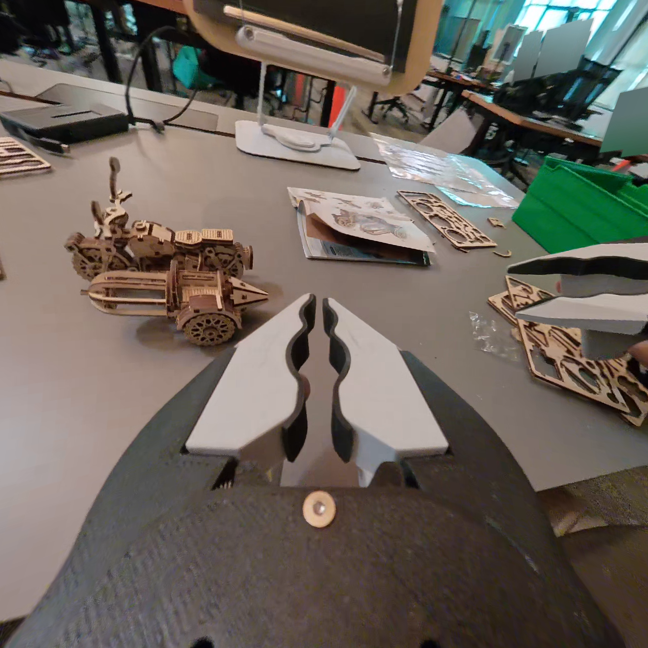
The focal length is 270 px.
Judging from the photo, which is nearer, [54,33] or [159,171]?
[159,171]

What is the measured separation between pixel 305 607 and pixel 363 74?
20.83 inches

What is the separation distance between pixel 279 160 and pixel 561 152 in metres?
2.666

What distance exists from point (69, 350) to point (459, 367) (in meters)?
0.298

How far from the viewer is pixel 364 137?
2.171ft

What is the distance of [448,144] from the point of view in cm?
236.5

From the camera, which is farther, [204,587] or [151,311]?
[151,311]

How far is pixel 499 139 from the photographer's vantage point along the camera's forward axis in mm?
3797

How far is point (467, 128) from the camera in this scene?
2.246 m

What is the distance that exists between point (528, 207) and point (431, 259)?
28.0 cm

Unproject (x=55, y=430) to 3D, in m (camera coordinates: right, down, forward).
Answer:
(-0.147, 0.058, 0.149)

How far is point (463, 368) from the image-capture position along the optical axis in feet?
0.802

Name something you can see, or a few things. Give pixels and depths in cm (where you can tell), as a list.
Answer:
- wooden motorcycle model [164,266]
- grey table [350,280]: 29.2 cm

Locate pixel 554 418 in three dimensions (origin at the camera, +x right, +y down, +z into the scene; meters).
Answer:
(0.194, 0.080, 0.229)

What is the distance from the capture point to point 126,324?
0.200 meters

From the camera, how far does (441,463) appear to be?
0.062m

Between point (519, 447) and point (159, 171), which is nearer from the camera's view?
point (519, 447)

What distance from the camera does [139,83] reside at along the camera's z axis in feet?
8.978
